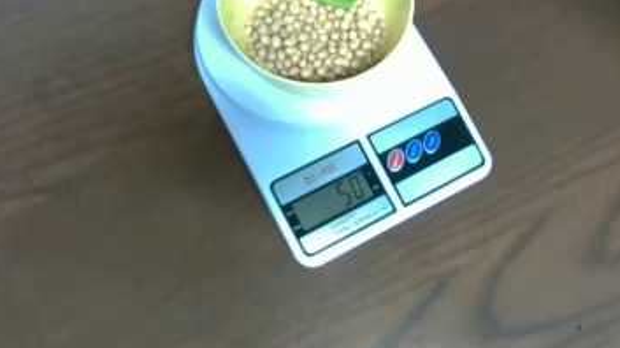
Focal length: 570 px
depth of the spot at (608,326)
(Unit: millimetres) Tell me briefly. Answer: In this image, the depth of the spot at (608,326) is roughly 362 millimetres.
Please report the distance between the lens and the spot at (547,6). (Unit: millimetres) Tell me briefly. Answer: From the viewpoint of this photo, the spot at (547,6) is 441 millimetres away.
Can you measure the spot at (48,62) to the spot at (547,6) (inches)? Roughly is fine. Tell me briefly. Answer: The straight-line distance between the spot at (48,62) and the spot at (547,6) is 15 inches.
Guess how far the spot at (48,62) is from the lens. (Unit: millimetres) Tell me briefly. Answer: The spot at (48,62) appears at a camera distance of 434 millimetres.
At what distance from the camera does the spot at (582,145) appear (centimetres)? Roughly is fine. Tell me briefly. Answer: Seen from the camera, the spot at (582,145) lies at a depth of 40 centimetres.
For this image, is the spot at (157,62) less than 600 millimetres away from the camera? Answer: yes
